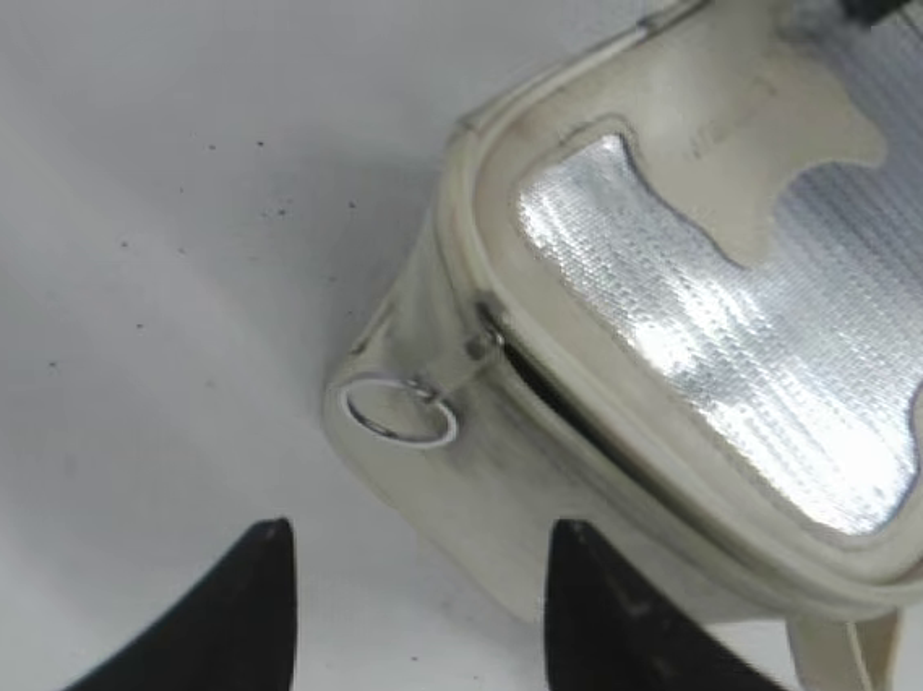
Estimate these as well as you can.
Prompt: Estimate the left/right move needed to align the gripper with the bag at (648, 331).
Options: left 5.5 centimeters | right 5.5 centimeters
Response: right 5.5 centimeters

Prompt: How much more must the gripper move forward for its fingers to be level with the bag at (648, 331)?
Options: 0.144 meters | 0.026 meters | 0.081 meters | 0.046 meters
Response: 0.081 meters

